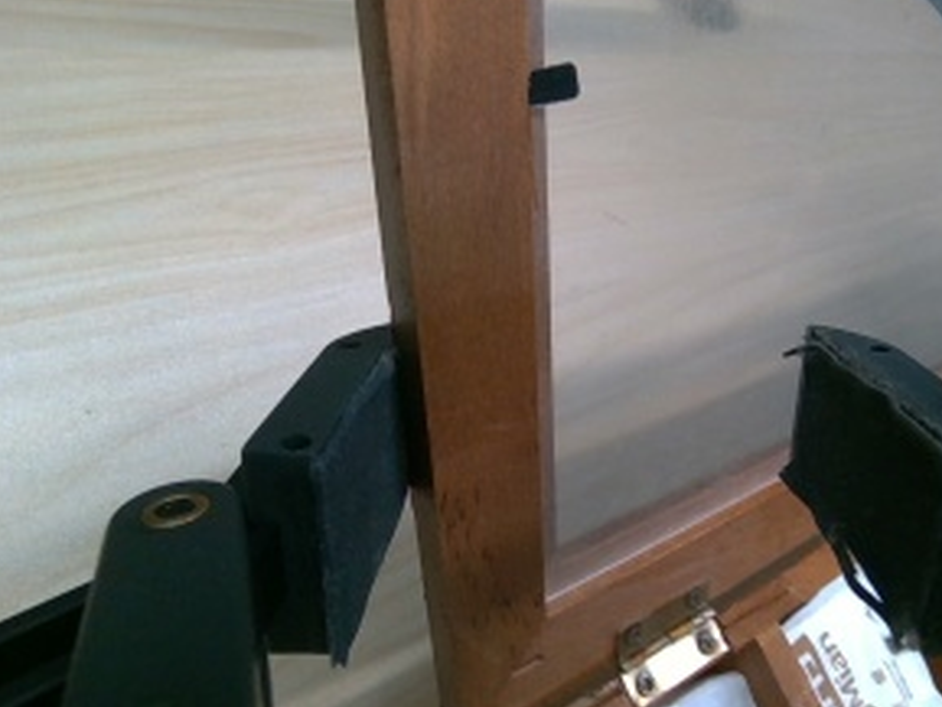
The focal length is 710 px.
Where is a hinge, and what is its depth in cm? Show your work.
Position in the image: (676, 643)
Endpoints: (651, 618), (687, 680)
Size in the image = √((687 - 651)² + (680 - 618)²) = 72 px
Actual size ≈ 1.3 cm
Distance from the camera = focal length × actual size / size in the image = 710 × 1.3 / 72 = 12.8 cm
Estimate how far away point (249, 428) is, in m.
0.167
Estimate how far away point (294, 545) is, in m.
0.070
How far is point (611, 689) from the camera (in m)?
0.125
